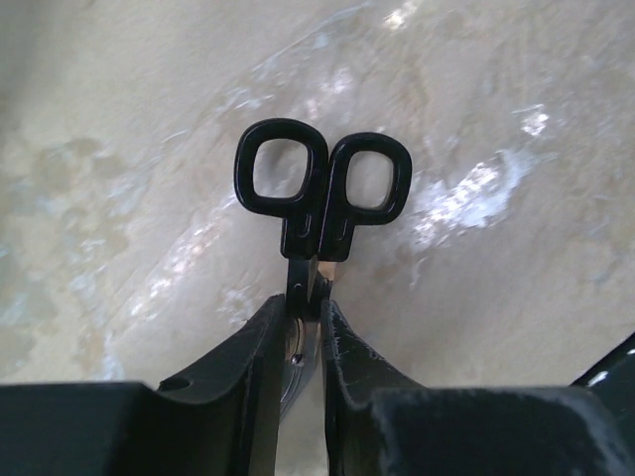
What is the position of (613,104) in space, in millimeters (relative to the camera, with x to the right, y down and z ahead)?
(101, -48, 133)

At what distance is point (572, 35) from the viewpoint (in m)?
0.13

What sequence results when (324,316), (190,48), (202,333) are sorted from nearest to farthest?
(324,316), (190,48), (202,333)

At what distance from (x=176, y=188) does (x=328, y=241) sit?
64 millimetres

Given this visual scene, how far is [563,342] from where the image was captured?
0.492 ft

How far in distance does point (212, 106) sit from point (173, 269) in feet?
0.22

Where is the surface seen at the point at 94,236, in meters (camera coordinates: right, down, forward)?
(-0.095, -0.002, 0.159)

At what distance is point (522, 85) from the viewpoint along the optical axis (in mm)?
135

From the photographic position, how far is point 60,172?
15.5 cm

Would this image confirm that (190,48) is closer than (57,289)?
Yes

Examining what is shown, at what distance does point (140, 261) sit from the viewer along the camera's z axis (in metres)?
0.16

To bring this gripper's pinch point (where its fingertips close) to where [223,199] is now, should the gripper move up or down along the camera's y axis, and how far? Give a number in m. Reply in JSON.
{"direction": "up", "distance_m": 0.041}

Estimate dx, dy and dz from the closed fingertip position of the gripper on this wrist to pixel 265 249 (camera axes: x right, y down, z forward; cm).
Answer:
(-1.5, -2.1, 0.5)

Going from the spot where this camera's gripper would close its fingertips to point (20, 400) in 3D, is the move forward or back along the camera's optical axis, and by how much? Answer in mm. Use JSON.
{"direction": "back", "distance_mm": 116}

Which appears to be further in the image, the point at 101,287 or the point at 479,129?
the point at 101,287

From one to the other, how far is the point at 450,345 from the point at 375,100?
0.325ft

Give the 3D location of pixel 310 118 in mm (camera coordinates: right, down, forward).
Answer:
(-5, -45, 143)

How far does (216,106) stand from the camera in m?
0.14

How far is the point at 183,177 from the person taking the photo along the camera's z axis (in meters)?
0.15

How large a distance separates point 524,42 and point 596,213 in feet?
0.22

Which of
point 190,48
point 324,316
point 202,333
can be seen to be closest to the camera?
point 324,316

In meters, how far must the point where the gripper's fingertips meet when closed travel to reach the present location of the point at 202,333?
0.05

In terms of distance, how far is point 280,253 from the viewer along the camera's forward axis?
15.3 cm

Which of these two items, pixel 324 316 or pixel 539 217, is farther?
pixel 539 217

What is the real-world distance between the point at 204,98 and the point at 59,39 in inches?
2.39

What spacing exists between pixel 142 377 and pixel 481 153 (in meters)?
0.17

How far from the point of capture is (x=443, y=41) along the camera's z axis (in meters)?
0.14
